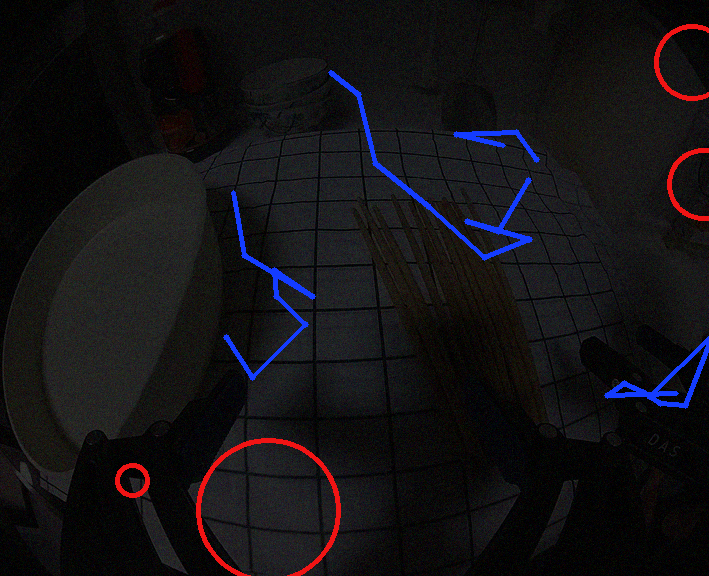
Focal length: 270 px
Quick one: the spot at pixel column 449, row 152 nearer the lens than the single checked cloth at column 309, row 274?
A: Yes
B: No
B
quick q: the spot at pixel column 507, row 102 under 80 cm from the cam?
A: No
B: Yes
B
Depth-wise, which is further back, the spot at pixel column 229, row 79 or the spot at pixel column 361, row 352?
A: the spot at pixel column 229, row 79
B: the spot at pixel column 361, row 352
A
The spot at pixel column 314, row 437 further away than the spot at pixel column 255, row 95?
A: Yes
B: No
B
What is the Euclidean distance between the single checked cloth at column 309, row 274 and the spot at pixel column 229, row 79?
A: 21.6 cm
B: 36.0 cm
B
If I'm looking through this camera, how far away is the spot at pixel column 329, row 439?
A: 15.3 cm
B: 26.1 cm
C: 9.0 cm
A
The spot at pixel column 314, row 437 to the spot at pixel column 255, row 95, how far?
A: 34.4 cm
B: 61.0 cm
A
